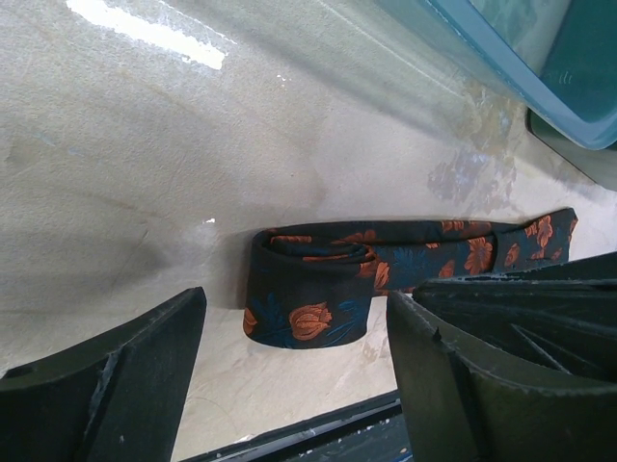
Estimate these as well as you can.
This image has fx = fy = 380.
**Question:** Is point (341, 203) farther from the camera than point (334, 297)? Yes or no?
**Answer:** yes

**Question:** What's the distance from my viewpoint to point (444, 160)?
**Answer:** Relative to the camera, point (444, 160) sits at a depth of 10.1 inches.

**Question:** Report the depth value at point (326, 214).
**Answer:** From the viewpoint of this photo, point (326, 214) is 8.2 inches away.

